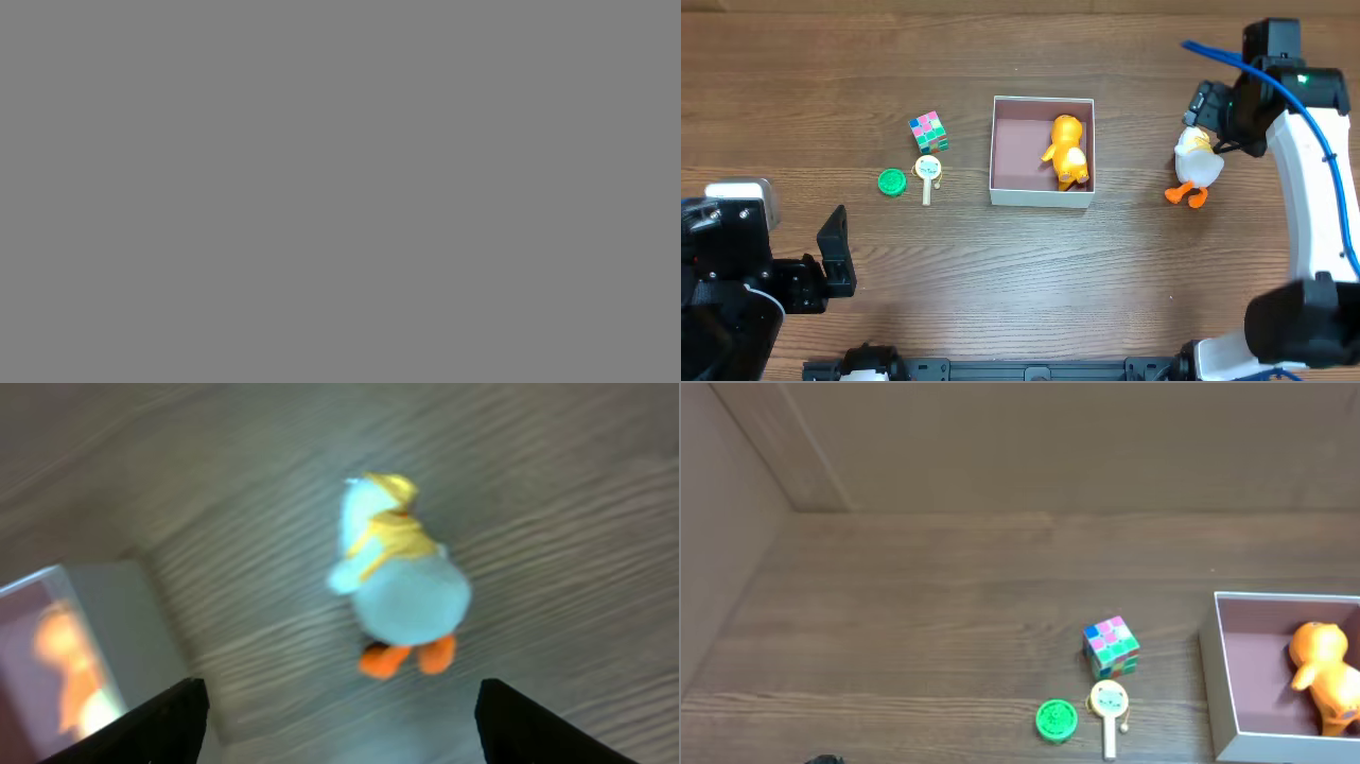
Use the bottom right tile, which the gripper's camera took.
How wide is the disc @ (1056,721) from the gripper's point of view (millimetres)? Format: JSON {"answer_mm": 51}
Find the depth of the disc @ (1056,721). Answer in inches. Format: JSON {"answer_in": 21.2}
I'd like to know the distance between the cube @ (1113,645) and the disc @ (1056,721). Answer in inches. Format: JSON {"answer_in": 4.7}
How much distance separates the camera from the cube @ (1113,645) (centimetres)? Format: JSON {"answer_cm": 55.8}
